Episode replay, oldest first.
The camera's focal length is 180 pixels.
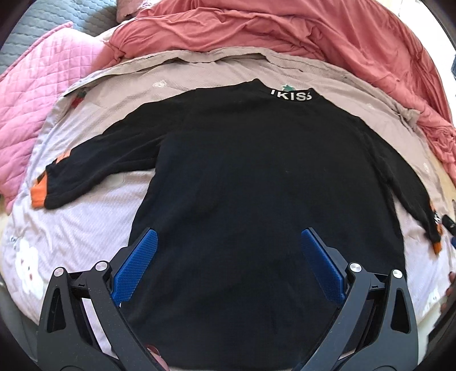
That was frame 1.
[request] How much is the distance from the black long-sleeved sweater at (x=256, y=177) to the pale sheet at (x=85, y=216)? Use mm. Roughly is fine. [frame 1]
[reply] 252 mm
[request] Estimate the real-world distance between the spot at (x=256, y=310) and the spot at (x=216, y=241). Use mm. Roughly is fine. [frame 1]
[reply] 88 mm
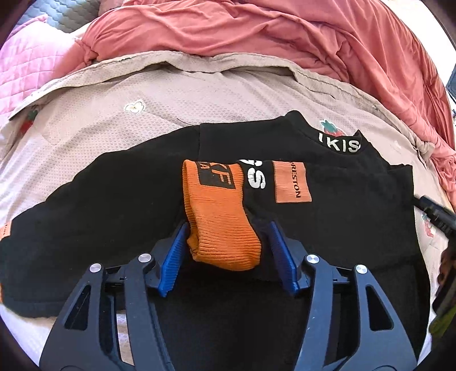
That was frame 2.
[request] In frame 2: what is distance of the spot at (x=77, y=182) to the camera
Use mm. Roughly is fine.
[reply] 120 mm
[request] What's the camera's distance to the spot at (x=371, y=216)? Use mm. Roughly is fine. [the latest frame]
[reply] 153 mm
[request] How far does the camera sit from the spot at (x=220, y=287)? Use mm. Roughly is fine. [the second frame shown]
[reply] 106 mm
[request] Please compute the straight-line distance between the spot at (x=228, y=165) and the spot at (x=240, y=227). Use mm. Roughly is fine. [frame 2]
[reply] 53 mm
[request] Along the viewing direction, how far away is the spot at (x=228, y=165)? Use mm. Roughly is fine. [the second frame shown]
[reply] 140 mm
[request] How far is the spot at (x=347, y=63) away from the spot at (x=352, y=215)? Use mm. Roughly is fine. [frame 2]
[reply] 418 mm
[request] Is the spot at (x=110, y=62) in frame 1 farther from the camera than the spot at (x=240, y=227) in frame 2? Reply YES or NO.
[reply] YES
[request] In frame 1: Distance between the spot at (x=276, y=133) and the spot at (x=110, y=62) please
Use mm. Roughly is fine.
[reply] 641 mm
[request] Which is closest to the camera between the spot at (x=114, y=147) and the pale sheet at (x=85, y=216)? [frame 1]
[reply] The pale sheet at (x=85, y=216)
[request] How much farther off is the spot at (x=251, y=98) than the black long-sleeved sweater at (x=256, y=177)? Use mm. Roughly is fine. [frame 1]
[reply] 72 mm
